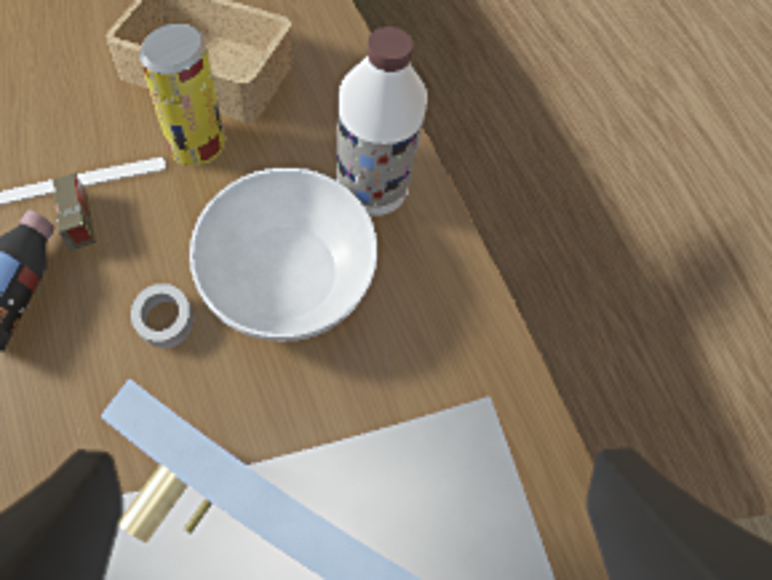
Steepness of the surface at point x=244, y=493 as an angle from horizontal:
0 degrees
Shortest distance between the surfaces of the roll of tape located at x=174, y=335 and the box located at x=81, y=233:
7.6cm
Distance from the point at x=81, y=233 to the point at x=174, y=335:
12.6cm
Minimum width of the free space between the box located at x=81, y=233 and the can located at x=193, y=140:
8.5cm
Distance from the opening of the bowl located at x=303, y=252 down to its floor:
4.3cm
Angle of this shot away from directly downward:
23 degrees
